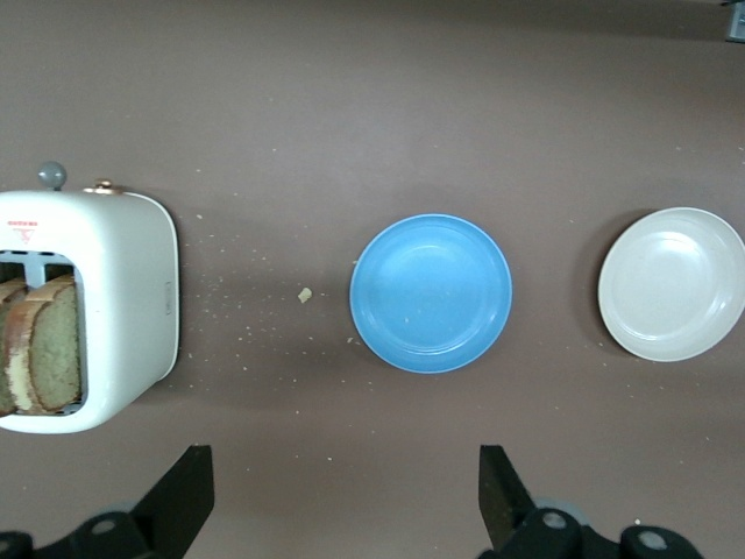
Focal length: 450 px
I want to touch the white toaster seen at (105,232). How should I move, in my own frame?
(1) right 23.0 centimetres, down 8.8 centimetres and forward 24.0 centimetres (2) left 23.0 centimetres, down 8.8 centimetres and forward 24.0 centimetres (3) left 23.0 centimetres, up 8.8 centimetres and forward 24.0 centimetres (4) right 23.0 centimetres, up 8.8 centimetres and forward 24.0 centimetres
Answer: 3
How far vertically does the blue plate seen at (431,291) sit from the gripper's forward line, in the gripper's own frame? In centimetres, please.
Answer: Up 1.8 centimetres
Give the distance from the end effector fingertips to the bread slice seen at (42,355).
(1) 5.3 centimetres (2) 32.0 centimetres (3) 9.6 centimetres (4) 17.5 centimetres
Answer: 2
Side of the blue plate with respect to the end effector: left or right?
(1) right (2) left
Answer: 1
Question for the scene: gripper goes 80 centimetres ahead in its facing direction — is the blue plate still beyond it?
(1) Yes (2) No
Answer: 2
